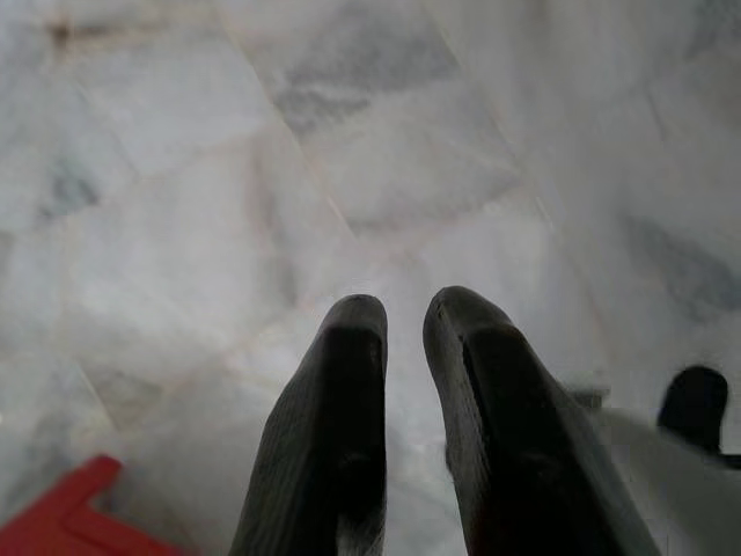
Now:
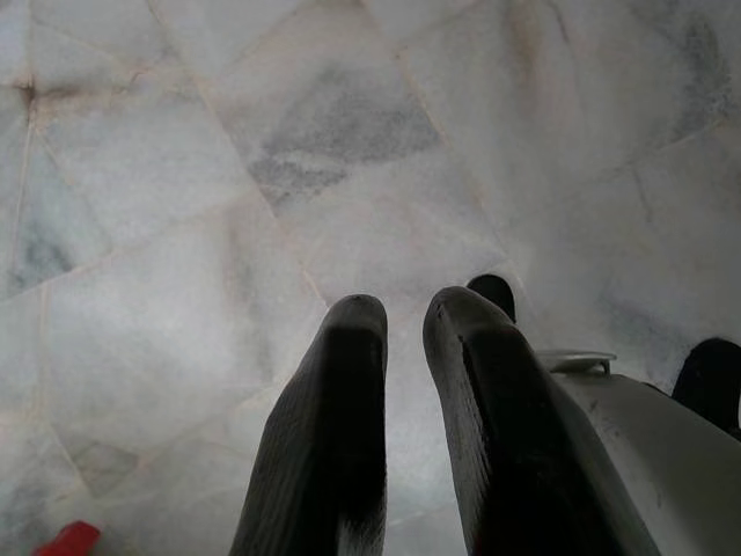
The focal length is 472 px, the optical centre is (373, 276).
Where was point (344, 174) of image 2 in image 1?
[366, 102]
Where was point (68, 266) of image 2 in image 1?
[95, 199]
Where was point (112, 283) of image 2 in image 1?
[138, 214]
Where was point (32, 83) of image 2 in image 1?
[64, 24]
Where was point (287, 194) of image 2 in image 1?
[311, 122]
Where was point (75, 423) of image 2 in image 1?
[99, 355]
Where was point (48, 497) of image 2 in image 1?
[71, 430]
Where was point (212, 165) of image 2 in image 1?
[237, 96]
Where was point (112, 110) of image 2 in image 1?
[140, 47]
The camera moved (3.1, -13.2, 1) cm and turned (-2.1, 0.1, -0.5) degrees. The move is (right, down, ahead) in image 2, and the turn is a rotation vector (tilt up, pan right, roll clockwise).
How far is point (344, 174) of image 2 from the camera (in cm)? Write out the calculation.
Match in image 1: (366, 102)
Lens distortion: small
Corrected for the turn = (366, 102) rotated by (2.1, -0.1, 0.5) degrees = (367, 82)
Shift in y = 82 − 174 = -92 px
Pixels from centre = 82 − 276 = -194 px
Depth = (focal length × move down − pixels from centre × move ahead) / shift = (472 × (-13.2) − (-194) × 1) / (-92) = (-6230.4 − (-194)) / (-92) = -6036.4 / (-92) = 65.6 cm
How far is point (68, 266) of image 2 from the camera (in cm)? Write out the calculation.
Match in image 1: (95, 199)
Lens distortion: small
Corrected for the turn = (95, 199) rotated by (2.1, -0.1, 0.5) degrees = (93, 179)
Shift in y = 179 − 266 = -87 px
Pixels from centre = 179 − 276 = -97 px
Depth = (focal length × move down − pixels from centre × move ahead) / shift = (472 × (-13.2) − (-97) × 1) / (-87) = (-6230.4 − (-97)) / (-87) = -6133.4 / (-87) = 70.5 cm
